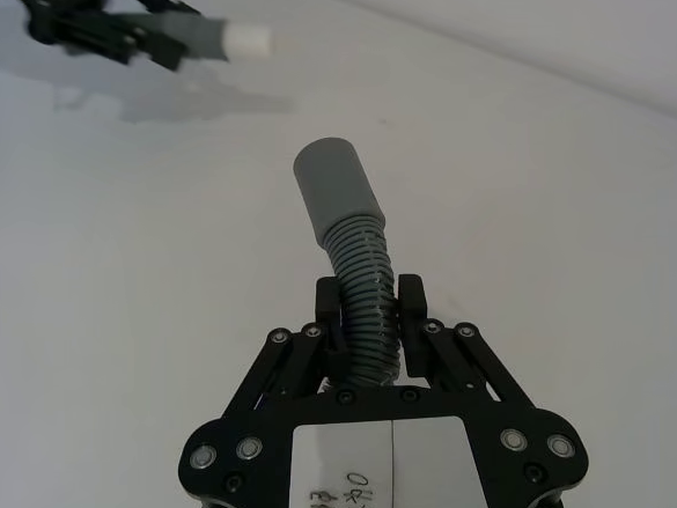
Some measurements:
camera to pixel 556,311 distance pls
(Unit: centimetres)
About 22.2 centimetres.
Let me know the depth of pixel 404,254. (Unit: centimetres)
Maybe 24.7 centimetres.
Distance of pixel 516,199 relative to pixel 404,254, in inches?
Close to 3.1 inches.
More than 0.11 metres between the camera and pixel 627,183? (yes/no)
yes
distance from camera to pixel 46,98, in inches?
Roughly 13.9 inches from the viewpoint.
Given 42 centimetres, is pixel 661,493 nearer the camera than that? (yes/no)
yes
